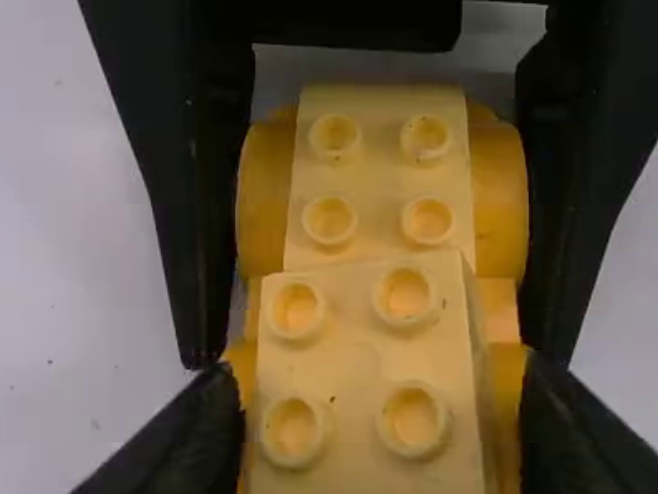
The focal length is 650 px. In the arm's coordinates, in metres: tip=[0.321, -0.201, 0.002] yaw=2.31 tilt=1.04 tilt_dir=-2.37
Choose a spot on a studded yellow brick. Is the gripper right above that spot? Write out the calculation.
Studded yellow brick: pixel (380, 418)
Spot straight below the gripper: (380, 392)
Error right in the picture ≈ 0.000 m
Error up in the picture ≈ -0.006 m
Picture right, in the arm's axes = (cos(yaw), sin(yaw)) = (cos(2.31), sin(2.31)) = (-0.674, 0.739)
Picture up, in the arm's axes = (-sin(yaw), cos(yaw)) = (-0.739, -0.674)
Move = error right × picture right + error up × picture up = 0.000 × (-0.674, 0.739) + (-0.006) × (-0.739, -0.674) = (0.004, 0.004) m
Goal = tip + move = (0.321, -0.201) + (0.004, 0.004) = (0.325, -0.197) m
Length of the move = √(0.004² + 0.004²) = 0.006 m
Lined up (within 0.02 m)? 0.006 < 0.02, so yes
